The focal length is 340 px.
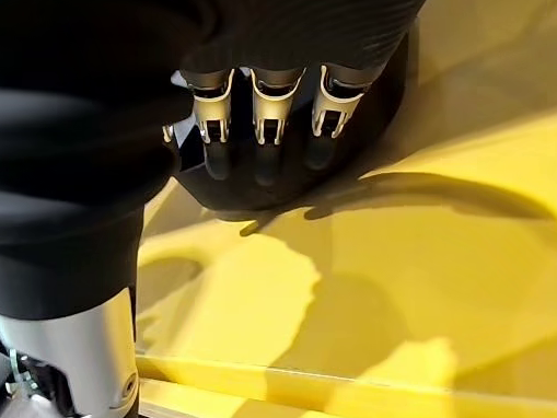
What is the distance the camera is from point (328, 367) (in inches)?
4.90

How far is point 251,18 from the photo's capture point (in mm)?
68

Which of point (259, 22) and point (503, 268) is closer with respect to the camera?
point (259, 22)

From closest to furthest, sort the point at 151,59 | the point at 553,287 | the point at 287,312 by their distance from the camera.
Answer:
the point at 151,59
the point at 553,287
the point at 287,312

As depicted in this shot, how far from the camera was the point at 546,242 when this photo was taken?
11.5cm

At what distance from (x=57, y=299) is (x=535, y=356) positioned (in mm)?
119

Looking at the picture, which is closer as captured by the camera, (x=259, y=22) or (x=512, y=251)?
(x=259, y=22)

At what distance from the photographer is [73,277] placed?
0.200 ft

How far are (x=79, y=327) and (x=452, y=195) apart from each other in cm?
13.7

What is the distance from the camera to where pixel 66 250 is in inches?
2.26

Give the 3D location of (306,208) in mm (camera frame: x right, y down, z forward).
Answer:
(15, 0, 187)

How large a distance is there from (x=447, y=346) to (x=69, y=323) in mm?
106

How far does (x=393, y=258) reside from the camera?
140mm

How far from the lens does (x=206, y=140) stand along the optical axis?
152 mm

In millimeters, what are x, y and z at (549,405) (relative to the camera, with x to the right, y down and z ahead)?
(69, 50, 91)

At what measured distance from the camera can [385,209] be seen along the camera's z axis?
0.16m

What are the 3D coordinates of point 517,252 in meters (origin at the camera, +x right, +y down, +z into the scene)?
(0.077, 0.014, 0.118)

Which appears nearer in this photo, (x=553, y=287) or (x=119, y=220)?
(x=119, y=220)

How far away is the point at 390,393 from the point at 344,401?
0.02 meters

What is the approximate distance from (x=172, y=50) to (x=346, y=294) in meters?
0.11

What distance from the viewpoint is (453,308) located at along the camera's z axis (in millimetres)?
117

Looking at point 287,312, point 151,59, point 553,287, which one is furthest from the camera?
point 287,312
